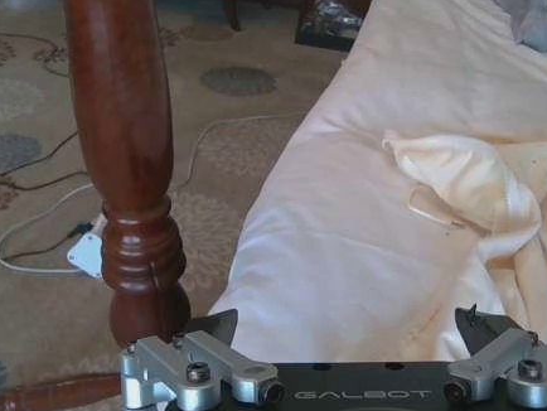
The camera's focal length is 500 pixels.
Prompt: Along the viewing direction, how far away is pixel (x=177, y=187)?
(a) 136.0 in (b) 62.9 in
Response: b

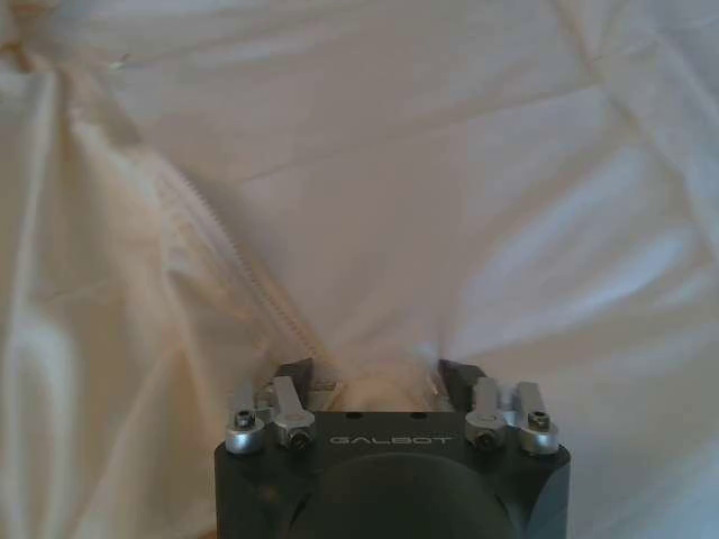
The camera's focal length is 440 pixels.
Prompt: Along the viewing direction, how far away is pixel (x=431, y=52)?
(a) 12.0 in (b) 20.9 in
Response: a

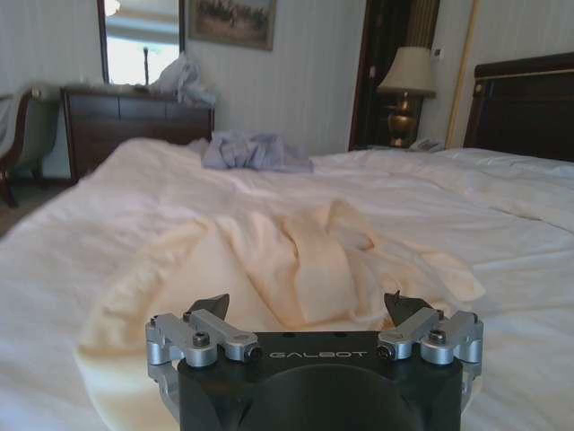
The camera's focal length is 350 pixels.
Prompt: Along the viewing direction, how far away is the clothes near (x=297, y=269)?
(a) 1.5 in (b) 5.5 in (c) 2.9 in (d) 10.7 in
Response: d

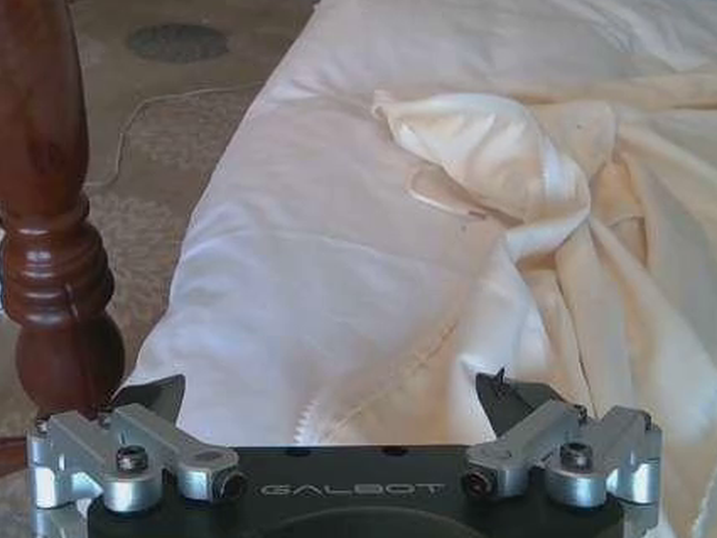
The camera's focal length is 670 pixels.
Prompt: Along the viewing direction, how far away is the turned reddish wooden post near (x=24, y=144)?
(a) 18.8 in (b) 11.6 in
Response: a

